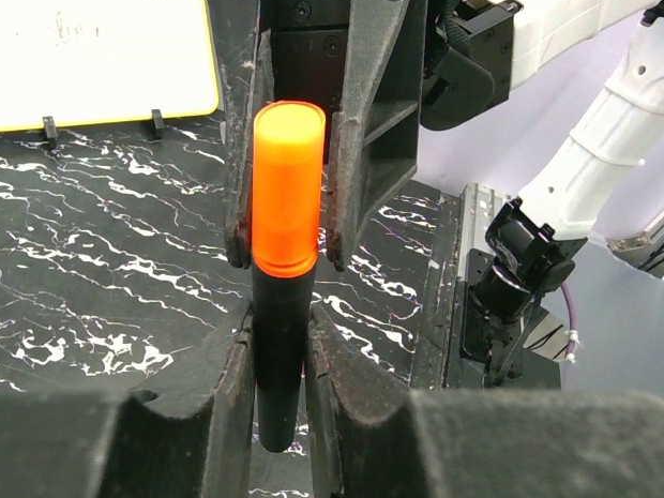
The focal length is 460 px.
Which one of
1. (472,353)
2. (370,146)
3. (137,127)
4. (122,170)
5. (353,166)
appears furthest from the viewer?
(137,127)

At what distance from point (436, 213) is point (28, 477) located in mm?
735

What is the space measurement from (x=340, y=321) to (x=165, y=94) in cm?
44.6

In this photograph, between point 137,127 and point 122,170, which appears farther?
point 137,127

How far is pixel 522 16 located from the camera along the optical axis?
268 mm

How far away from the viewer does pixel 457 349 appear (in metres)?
0.54

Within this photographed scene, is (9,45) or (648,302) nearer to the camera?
(9,45)

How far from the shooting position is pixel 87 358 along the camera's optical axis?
15.52 inches

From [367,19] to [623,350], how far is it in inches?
24.72

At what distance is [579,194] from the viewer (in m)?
0.46

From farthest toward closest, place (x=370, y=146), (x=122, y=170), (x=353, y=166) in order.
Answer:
1. (x=122, y=170)
2. (x=370, y=146)
3. (x=353, y=166)

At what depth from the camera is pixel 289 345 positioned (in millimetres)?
123

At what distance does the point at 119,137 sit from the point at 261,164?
65.1 centimetres

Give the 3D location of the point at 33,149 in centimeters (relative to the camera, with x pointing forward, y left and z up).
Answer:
(58.5, 40.1, 13.4)

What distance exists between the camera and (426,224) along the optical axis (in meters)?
0.71

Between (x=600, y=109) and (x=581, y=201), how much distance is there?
0.09m

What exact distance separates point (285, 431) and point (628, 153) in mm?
421

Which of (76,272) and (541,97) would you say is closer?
(76,272)

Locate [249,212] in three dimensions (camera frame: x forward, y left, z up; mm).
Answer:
(118, 21, 9)

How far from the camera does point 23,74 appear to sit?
0.57 m

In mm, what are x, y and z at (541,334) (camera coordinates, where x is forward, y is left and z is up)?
(587, -253, -105)

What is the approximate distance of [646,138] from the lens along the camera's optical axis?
0.42m

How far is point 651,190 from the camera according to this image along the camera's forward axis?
75.5 cm
